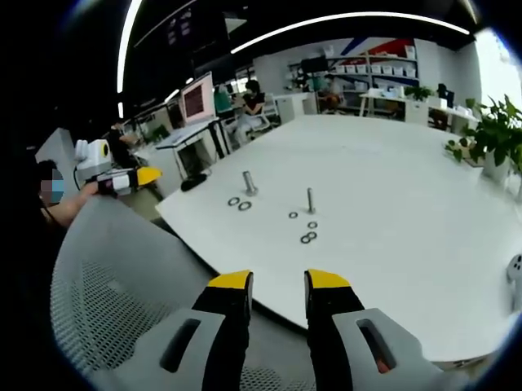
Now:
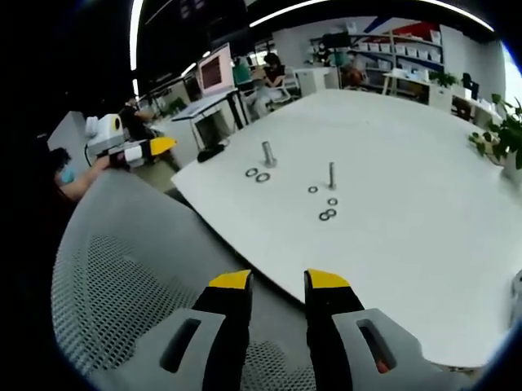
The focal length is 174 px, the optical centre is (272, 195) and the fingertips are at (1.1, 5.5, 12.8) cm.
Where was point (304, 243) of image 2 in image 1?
[288, 266]
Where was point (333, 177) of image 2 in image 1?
[312, 202]
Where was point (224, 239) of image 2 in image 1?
[211, 266]
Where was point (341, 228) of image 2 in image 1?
[323, 249]
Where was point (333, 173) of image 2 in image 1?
[311, 197]
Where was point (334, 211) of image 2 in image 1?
[314, 234]
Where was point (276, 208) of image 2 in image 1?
[258, 234]
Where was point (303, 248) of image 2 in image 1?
[286, 272]
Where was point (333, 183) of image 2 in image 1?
[312, 207]
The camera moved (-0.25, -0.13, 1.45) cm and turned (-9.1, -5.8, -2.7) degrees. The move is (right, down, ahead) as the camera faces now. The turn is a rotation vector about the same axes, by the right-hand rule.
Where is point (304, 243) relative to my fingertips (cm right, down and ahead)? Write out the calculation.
Same point in image 1: (288, 266)
Lens distortion: small
Corrected for the turn = (288, 266) rotated by (9.1, 5.8, 2.7) degrees = (302, 237)
Shift in y = 237 - 243 = -6 px, too small to triangulate
Depth by eye ≈ 27.1 cm
Right of the camera ≈ 5.3 cm
Down from the camera ≈ 7.8 cm
Offset = (right, down, depth) - fingertips = (5.3, 7.8, 27.1) - (1.1, 5.5, 12.8) = (4.2, 2.3, 14.3) cm
Is that point where the fingertips would close? no
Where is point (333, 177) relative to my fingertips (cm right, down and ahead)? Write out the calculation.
Same point in image 1: (312, 202)
Lens distortion: small
Corrected for the turn = (312, 202) rotated by (9.1, 5.8, 2.7) degrees = (332, 176)
Shift in x = 332 - 333 = -1 px, too small to triangulate
Depth by eye ≈ 32.3 cm
Right of the camera ≈ 12.1 cm
Down from the camera ≈ -3.3 cm
Offset = (right, down, depth) - fingertips = (12.1, -3.3, 32.3) - (1.1, 5.5, 12.8) = (11.0, -8.8, 19.5) cm
Is that point where the fingertips would close? no
